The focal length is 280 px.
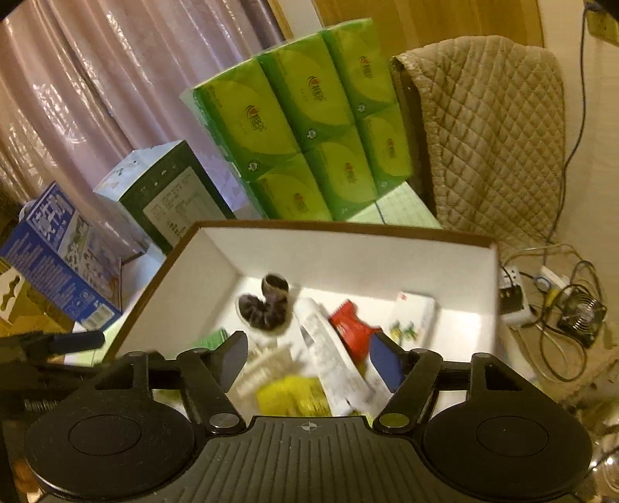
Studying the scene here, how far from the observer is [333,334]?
10.94 inches

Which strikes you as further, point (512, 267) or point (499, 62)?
point (512, 267)

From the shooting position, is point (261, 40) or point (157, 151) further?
point (261, 40)

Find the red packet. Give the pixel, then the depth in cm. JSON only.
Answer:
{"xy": [352, 329], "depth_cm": 28.3}

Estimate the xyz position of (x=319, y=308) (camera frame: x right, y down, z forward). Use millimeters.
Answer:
(12, 44, 320)

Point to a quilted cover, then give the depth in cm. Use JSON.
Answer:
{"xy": [484, 128], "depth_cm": 40.3}

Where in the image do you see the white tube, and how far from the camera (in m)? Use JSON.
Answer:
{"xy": [329, 356], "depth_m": 0.269}

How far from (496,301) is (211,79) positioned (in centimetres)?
32.3

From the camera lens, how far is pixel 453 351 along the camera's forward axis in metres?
0.250

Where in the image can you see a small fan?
[580, 317]

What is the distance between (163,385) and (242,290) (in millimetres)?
331

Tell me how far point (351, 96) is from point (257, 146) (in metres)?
0.136

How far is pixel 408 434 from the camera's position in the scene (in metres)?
0.054

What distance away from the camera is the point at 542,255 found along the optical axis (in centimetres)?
56.9

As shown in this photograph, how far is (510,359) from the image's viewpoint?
22.2 cm

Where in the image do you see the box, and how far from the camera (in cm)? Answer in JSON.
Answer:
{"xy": [348, 226], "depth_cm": 24.8}

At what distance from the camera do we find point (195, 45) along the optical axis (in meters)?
0.869

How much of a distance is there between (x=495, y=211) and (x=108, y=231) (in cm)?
177.3

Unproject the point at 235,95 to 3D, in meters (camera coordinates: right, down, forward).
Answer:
(-0.079, -0.184, 0.263)

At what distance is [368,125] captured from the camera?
0.350 meters

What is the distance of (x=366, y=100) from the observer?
12.84 inches

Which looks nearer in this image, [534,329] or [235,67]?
[235,67]
